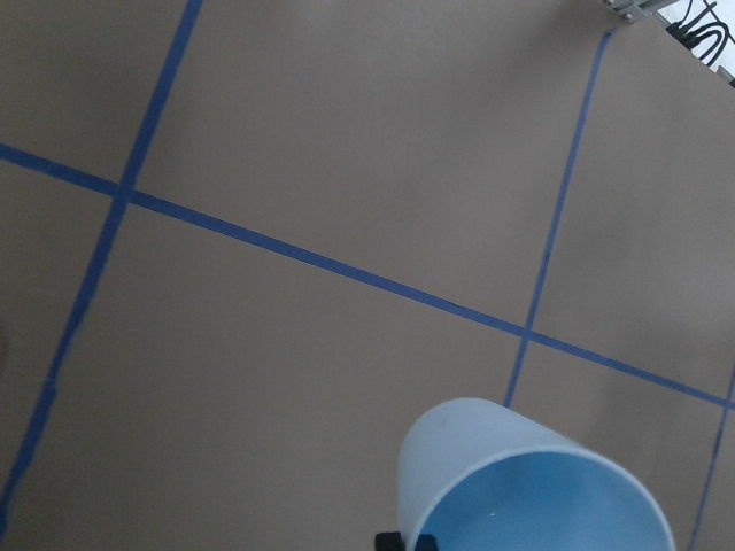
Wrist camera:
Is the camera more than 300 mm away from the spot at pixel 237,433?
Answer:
yes
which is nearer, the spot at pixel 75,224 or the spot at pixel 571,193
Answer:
spot at pixel 75,224
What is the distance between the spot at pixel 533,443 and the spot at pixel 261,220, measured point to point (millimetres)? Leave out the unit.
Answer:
296
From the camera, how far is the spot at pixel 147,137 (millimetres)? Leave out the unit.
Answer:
382
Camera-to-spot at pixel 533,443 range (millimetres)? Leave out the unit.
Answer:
183
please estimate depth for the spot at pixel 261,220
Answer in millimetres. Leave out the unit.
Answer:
422
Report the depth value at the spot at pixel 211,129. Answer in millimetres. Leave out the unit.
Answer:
402
